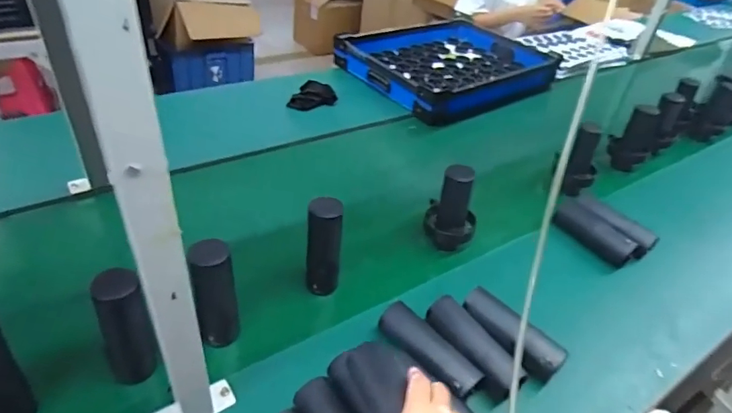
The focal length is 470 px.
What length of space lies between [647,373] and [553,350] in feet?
0.603

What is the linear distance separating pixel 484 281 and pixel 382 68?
2.827ft

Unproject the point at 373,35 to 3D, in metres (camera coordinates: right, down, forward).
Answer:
(0.027, -0.590, 1.643)

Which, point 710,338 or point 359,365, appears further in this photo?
point 710,338

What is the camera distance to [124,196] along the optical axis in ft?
1.182

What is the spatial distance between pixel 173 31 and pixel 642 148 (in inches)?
85.49

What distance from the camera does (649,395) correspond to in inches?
27.69

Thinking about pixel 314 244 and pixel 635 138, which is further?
pixel 635 138

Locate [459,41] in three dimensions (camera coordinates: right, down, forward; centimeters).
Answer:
(35.1, -61.8, 177.6)

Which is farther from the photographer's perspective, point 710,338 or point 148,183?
point 710,338

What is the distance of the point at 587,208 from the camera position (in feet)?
3.156

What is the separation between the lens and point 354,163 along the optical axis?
3.836 ft

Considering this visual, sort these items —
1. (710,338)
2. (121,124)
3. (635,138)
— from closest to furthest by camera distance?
(121,124), (710,338), (635,138)

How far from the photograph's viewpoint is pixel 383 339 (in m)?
0.711

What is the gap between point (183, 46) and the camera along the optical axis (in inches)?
96.23

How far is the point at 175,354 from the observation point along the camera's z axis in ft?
1.656

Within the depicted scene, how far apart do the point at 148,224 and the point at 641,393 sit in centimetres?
72.3

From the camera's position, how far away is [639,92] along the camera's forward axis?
6.764 ft

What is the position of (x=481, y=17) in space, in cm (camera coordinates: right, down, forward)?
(48.6, -79.8, 200.2)

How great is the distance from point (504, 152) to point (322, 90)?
0.515 m

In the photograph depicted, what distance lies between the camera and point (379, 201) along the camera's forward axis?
3.559 feet

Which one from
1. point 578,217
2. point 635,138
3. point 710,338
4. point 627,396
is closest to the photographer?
point 627,396

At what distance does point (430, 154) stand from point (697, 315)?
635mm
